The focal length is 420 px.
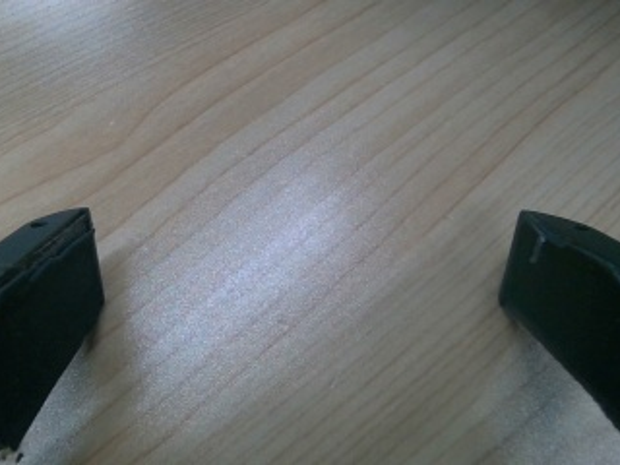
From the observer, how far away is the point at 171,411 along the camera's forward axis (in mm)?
87

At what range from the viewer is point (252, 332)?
95mm

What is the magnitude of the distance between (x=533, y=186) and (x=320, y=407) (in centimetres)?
8.0

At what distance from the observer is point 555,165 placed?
12.0 cm

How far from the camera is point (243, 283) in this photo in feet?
0.324

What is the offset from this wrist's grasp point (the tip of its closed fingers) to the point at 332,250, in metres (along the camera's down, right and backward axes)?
(0.002, 0.005, 0.008)

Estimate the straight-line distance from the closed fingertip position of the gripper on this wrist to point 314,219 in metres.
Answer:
0.007

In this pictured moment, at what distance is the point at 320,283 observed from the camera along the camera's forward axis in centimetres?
10.1

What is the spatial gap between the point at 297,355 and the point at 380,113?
2.81 inches

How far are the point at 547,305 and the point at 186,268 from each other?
0.247ft

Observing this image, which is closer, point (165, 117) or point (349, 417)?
point (349, 417)

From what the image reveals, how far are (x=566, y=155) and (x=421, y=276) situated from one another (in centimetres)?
5.7

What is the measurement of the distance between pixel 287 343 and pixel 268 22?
9.9 cm

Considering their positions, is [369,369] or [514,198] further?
[514,198]

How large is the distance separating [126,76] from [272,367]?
0.301ft

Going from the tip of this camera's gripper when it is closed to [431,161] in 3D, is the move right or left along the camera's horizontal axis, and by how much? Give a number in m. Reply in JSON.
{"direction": "right", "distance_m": 0.032}

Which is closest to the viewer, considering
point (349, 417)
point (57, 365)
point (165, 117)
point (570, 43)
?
point (57, 365)

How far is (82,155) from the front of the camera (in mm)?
107

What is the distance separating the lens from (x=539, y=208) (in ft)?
0.375

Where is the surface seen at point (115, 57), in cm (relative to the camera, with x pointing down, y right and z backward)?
(-5.3, -5.8, -12.1)

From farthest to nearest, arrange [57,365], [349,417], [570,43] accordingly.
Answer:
[570,43] > [349,417] > [57,365]

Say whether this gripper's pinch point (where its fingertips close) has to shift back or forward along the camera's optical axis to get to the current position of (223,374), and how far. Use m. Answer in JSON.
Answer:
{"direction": "back", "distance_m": 0.022}

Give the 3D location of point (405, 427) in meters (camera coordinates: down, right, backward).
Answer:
(0.041, 0.020, -0.090)

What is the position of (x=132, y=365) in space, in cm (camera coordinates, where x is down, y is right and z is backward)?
(2.9, -3.9, -8.9)

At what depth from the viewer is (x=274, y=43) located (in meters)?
0.129

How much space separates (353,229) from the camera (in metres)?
0.107

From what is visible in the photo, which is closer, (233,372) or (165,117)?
(233,372)
